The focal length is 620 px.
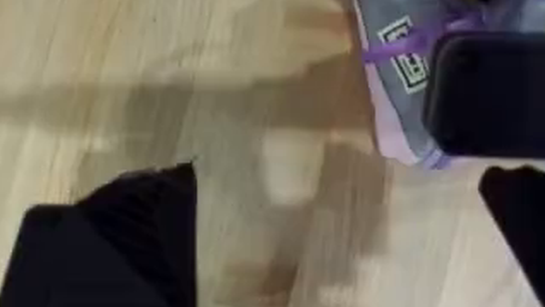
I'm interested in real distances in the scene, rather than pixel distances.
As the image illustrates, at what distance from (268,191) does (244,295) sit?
66 mm

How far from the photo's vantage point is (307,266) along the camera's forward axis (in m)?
0.394

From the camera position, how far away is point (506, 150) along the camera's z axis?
0.513 ft

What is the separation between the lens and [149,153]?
0.380m

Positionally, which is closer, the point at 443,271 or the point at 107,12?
the point at 107,12

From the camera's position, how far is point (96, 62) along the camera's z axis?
376 millimetres

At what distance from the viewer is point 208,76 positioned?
0.386 metres

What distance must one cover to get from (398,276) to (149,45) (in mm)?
211

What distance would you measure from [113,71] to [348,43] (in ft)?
0.488

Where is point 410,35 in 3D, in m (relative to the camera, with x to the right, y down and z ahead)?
(0.073, -0.064, 0.344)

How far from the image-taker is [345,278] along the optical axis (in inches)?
15.64

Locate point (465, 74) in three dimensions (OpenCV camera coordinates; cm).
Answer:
(4.4, -1.8, 15.0)

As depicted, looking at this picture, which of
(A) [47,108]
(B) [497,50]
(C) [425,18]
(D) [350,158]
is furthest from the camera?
(D) [350,158]

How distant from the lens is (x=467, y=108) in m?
0.153

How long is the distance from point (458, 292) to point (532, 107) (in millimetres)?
279

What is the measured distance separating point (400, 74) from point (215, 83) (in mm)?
110

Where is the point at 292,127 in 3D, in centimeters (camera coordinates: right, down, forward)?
(1.2, -1.6, 39.4)

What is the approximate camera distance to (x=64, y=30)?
0.373 metres

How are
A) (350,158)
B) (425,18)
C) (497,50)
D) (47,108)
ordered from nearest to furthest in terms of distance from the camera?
(497,50) → (425,18) → (47,108) → (350,158)

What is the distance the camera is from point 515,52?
5.84 inches

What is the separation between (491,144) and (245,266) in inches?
9.92

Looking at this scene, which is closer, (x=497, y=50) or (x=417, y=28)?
(x=497, y=50)

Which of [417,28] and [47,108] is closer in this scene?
[417,28]
